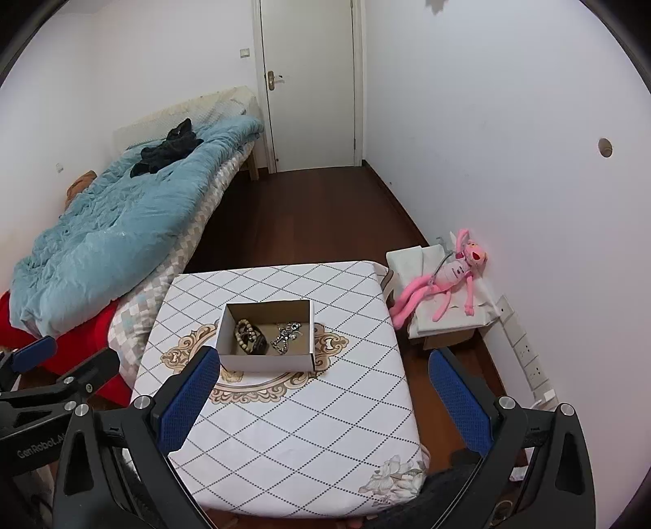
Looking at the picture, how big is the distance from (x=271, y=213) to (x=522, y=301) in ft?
5.219

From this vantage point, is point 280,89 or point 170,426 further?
point 280,89

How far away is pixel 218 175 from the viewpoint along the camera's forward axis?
1.182 metres

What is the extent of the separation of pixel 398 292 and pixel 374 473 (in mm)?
674

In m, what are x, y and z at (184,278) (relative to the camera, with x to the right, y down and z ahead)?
(-0.396, 0.004, 0.637)

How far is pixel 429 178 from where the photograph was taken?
1.136 m

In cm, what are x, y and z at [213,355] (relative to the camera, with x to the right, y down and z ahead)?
(-5.0, 3.6, 10.2)

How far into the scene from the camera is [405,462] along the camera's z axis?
308 millimetres

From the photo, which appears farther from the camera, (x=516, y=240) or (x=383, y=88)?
(x=383, y=88)

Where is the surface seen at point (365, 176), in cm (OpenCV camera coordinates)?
(38.9, -92.1, 217.0)

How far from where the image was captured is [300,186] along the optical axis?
205.3 centimetres

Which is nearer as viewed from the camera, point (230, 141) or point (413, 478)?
point (413, 478)

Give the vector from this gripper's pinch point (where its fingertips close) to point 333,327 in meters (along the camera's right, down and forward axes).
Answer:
(0.020, 0.069, 0.383)

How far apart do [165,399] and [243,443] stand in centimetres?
37.2

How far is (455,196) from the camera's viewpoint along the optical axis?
0.931 metres

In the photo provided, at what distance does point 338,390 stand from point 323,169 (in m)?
2.312

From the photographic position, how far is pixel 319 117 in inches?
77.11

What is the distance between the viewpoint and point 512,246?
0.636 m

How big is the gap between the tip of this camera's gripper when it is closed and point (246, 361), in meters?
0.329

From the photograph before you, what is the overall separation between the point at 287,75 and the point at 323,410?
2347 millimetres

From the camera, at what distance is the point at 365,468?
1.009 ft

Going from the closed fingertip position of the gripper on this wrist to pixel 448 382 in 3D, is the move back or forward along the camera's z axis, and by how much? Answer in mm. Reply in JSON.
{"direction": "back", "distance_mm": 43}

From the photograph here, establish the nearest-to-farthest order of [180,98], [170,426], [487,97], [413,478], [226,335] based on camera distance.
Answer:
[170,426] < [413,478] < [226,335] < [487,97] < [180,98]

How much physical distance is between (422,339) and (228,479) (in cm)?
75.4

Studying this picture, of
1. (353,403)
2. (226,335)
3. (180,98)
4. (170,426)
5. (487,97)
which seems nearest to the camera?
(170,426)

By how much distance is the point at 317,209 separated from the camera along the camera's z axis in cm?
174.0

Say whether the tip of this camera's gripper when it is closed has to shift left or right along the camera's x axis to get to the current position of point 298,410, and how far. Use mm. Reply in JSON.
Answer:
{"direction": "left", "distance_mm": 45}
